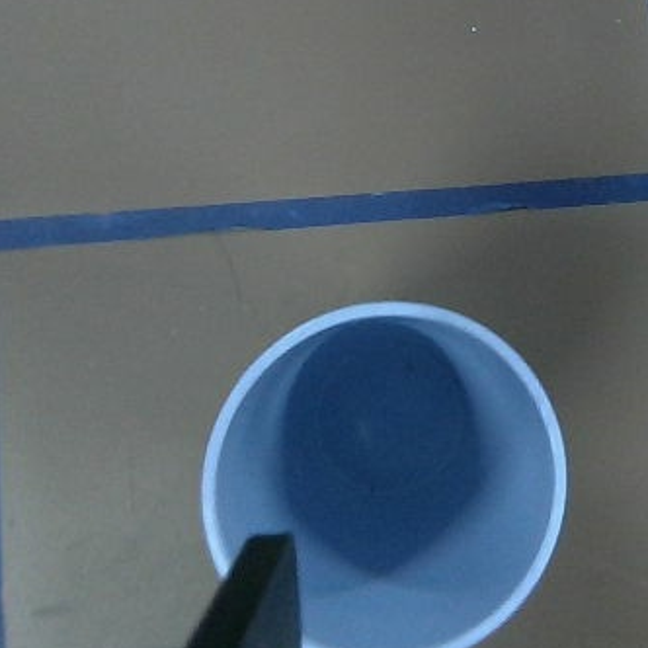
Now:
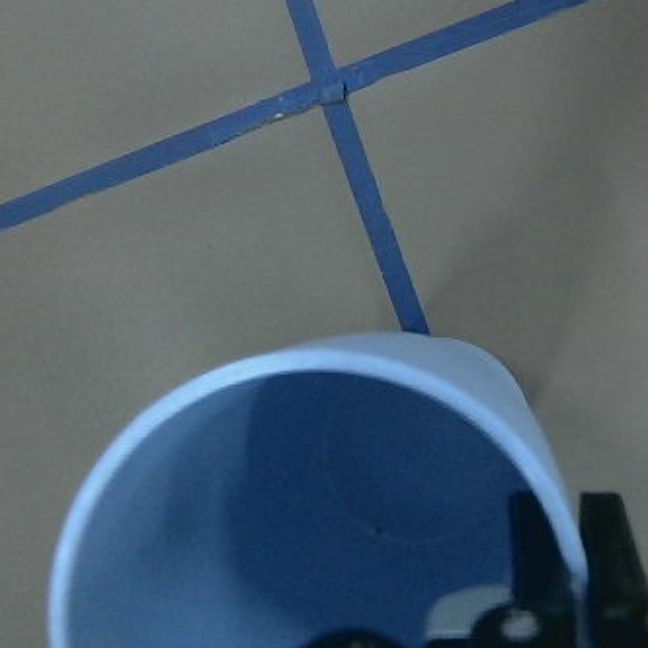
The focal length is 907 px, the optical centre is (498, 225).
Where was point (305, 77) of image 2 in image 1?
out of view
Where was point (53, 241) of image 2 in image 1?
out of view
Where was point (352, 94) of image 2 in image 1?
out of view
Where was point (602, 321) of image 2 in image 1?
out of view
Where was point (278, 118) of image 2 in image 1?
out of view
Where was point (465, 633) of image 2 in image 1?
on the gripper
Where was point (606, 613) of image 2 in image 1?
on the gripper
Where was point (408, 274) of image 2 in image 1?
out of view
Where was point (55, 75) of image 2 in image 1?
out of view
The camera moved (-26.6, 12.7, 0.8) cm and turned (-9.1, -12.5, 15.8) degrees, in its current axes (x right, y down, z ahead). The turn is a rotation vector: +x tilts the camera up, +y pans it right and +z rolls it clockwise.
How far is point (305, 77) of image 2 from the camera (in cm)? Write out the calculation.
Match in image 1: out of view, so can't triangulate
Estimated depth ≈ 34.4 cm
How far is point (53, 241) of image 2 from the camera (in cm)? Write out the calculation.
Match in image 1: out of view, so can't triangulate
Estimated depth ≈ 35.9 cm
